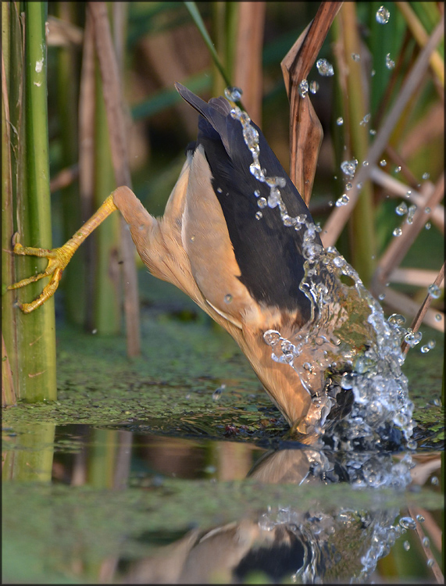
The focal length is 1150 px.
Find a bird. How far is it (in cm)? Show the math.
Pixel: (223, 244)
Endpoints: (176, 83), (312, 418)
Size in pixels = sqrt((312 - 176)^2 + (418 - 83)^2) = 362 px
Real size ≈ 19.0 cm
Depth = focal length * real size / size in pixels = 1150 * 19.0 / 362 = 60.4 cm
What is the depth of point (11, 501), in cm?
46.1
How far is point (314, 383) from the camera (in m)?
0.580
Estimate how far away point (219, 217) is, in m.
0.613
